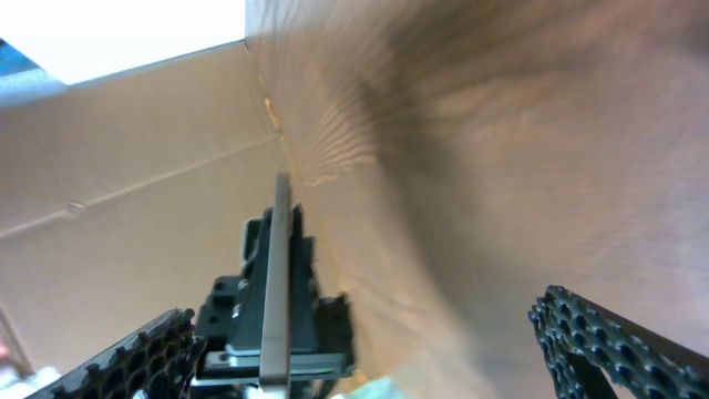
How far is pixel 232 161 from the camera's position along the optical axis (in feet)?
2.418

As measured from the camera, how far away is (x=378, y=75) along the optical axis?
11.59 inches

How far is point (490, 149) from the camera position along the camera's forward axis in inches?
8.21

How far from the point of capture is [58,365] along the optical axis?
659 mm

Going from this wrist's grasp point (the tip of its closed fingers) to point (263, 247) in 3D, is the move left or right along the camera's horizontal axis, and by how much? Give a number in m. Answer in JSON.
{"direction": "left", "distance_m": 0.047}

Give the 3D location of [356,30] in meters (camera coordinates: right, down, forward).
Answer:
(0.004, -0.140, 0.300)

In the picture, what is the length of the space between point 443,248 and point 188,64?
2.144ft

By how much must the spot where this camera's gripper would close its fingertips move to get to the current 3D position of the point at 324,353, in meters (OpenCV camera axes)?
(-0.015, 0.050, 0.100)

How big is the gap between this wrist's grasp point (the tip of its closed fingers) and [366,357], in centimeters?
81.1

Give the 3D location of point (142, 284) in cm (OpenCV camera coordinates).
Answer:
(-40.6, 16.8, 69.4)

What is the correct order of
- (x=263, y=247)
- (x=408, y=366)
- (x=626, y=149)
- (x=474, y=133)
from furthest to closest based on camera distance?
(x=408, y=366), (x=474, y=133), (x=263, y=247), (x=626, y=149)

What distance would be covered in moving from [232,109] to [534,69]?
67.4cm

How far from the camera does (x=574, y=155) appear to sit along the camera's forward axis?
160 millimetres

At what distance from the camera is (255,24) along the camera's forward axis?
61.1cm

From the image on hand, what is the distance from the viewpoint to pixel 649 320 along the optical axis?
0.517 feet

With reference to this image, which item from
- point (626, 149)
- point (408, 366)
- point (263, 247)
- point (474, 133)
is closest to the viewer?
point (626, 149)

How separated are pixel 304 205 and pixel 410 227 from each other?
1.490 feet

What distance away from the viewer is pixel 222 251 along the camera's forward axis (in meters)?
0.732

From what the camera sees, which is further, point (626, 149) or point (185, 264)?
point (185, 264)

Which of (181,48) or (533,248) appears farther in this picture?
(181,48)

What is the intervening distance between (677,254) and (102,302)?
82.4 centimetres

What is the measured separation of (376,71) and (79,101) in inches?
25.61

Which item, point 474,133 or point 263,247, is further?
point 474,133

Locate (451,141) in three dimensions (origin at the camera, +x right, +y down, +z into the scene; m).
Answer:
(0.067, -0.038, 0.240)

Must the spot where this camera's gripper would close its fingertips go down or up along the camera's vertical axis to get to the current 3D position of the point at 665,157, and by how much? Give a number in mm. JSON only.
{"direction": "up", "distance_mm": 49}

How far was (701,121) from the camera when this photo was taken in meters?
0.114

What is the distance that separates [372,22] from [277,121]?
1.705 feet
